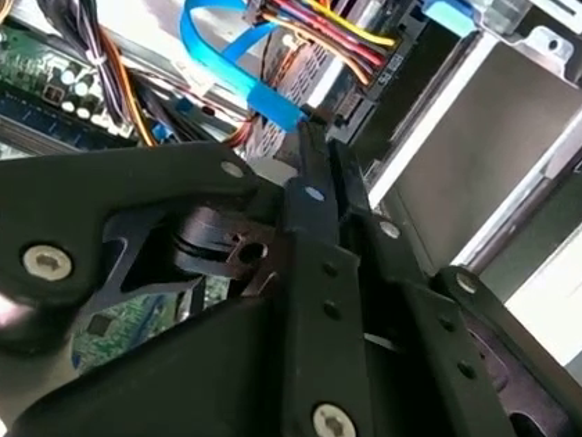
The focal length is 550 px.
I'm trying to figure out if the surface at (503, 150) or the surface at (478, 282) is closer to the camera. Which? the surface at (478, 282)
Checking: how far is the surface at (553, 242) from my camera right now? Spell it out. two hundred three millimetres
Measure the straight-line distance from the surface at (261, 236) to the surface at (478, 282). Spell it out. fifty-one millimetres
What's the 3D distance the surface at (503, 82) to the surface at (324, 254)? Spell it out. two hundred eight millimetres
